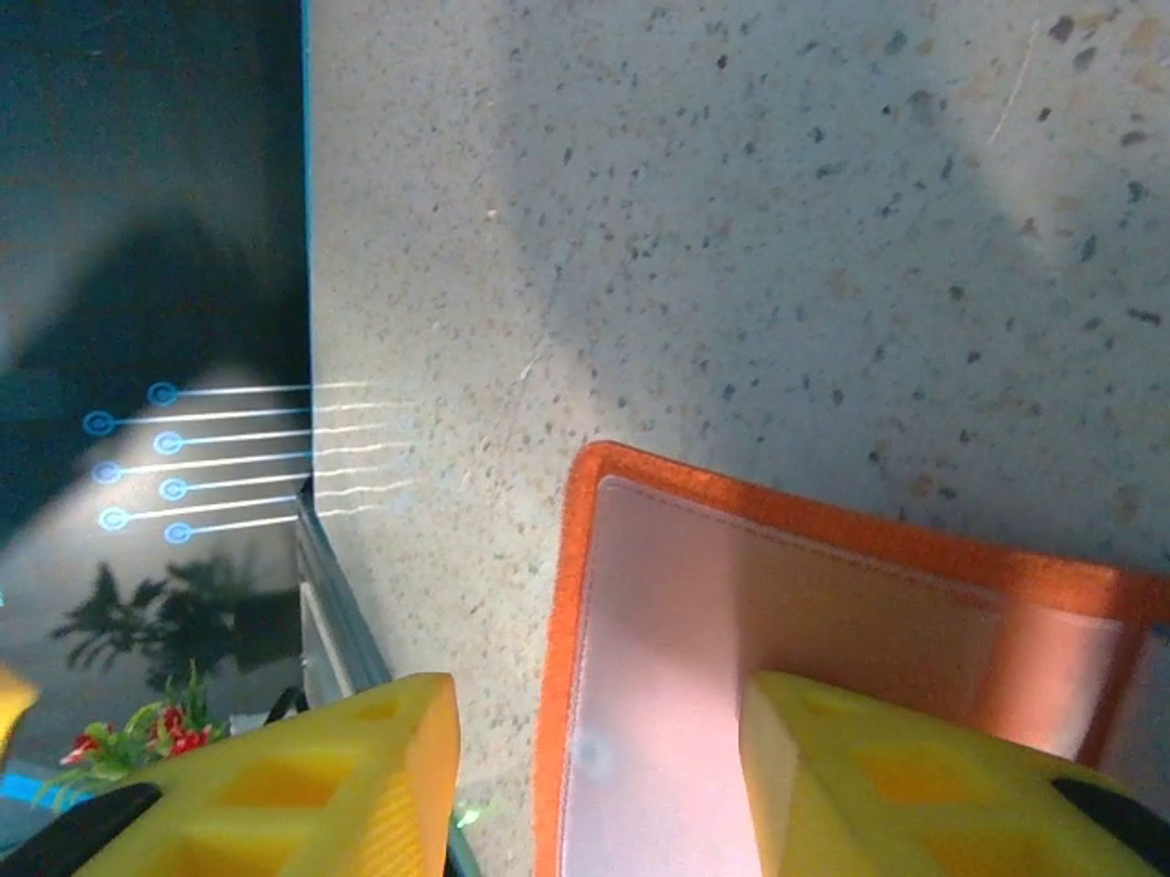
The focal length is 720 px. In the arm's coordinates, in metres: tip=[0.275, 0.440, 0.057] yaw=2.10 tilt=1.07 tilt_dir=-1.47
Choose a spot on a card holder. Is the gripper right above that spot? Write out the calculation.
Card holder: pixel (768, 603)
Going straight down, the gripper lands at: (677, 688)
Offset right in the image ~ 0.013 m
Offset up in the image ~ 0.014 m
Image right, in the arm's axes = (cos(yaw), sin(yaw)) = (cos(2.10), sin(2.10)) = (-0.505, 0.863)
Image up, in the arm's axes = (-sin(yaw), cos(yaw)) = (-0.863, -0.505)
Move = offset right * image right + offset up * image up = 0.013 * (-0.505, 0.863) + 0.014 * (-0.863, -0.505) = (-0.019, 0.004) m
New position = tip + move = (0.275, 0.440) + (-0.019, 0.004) = (0.256, 0.444) m
Distance to move = sqrt((-0.019)**2 + 0.004**2) = 0.019 m
Lined up (within 0.02 m)? 0.019 < 0.02, so yes
